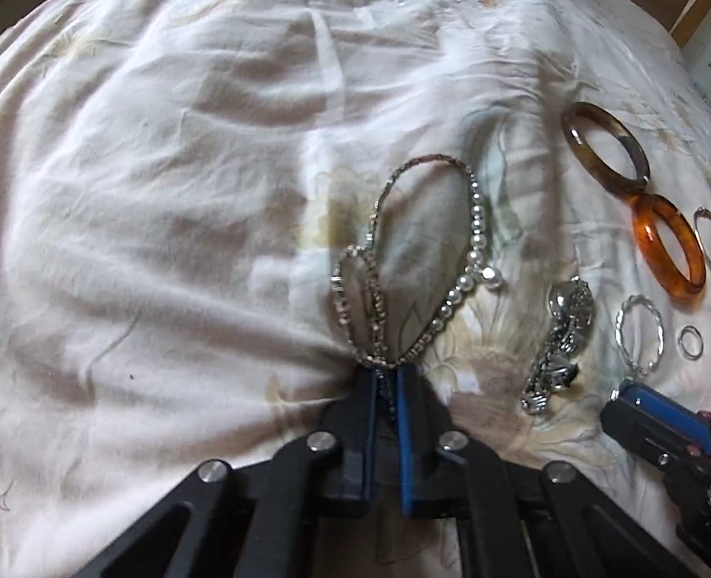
does the spot at x=384, y=184 exceed 0.053 m in distance from the camera
=> Yes
Length of the straight line joining the spot at x=384, y=184 and the spot at x=329, y=490? A rough figure will do.
=> Approximately 0.09 m.
Which one's nearer, the spot at x=282, y=552 or the spot at x=652, y=480?
=> The spot at x=282, y=552 is in front.
depth from camera for the spot at x=341, y=316
A rough figure will do.
=> It's roughly 0.10 m from the lens.
What's the camera's distance to the spot at x=136, y=355? A rough figure will do.
=> It's about 0.08 m away.
